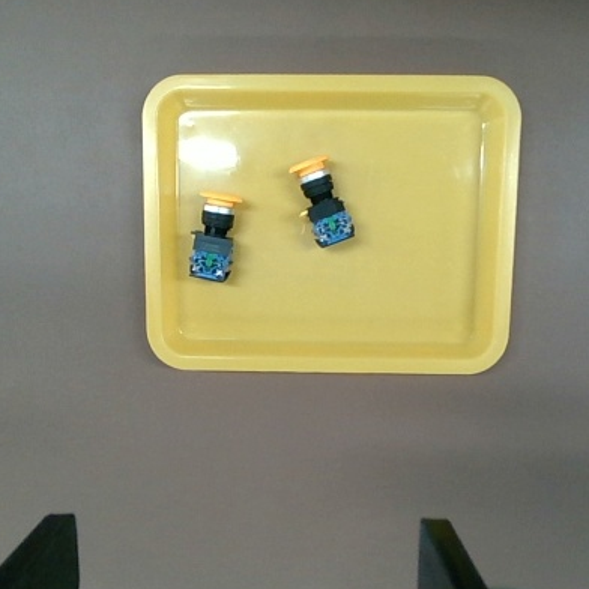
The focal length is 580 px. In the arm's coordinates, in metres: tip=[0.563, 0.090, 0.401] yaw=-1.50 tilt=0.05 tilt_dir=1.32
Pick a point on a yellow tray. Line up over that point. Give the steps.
Yellow tray: pixel (334, 350)
Spot straight below the gripper: (296, 338)
Gap right in the picture ≈ 0.037 m
Gap up in the picture ≈ -0.011 m
Picture right, in the arm's axes = (cos(yaw), sin(yaw)) = (cos(-1.50), sin(-1.50)) = (0.071, -0.997)
Picture up, in the arm's axes = (-sin(yaw), cos(yaw)) = (0.997, 0.071)
Move = gap right × picture right + gap up × picture up = 0.037 × (0.071, -0.997) + (-0.011) × (0.997, 0.071) = (-0.008, -0.038) m
New position = tip + move = (0.563, 0.090) + (-0.008, -0.038) = (0.555, 0.052) m
Length of the move = √((-0.008)² + (-0.038)²) = 0.039 m
Lined up already (within 0.02 m)? 0.039 ≥ 0.02, so no
